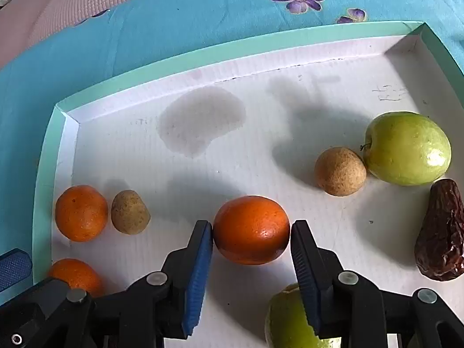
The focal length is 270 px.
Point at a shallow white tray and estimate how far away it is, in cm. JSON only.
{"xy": [48, 164], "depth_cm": 15.5}
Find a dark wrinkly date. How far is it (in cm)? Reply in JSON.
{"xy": [445, 235], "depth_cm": 9.8}
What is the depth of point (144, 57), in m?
0.21
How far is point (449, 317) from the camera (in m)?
0.05
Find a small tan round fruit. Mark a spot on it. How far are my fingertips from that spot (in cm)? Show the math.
Where the fingertips would meet: at (251, 233), depth ≈ 12.9 cm
Small tan round fruit: at (340, 172), depth ≈ 12.4 cm
Forward = object depth − fingertip depth = 12.4 − 12.9 = -0.5 cm
Right of the fingertips ≈ 4.2 cm
Down from the fingertips ≈ -3.0 cm
Total distance = √(forward² + right² + down²) = √((-0.5)² + 4.2² + (-3.0)²) = 5.2 cm
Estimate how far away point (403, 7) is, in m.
0.20
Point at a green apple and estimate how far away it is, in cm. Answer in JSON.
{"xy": [301, 336], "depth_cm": 8.8}
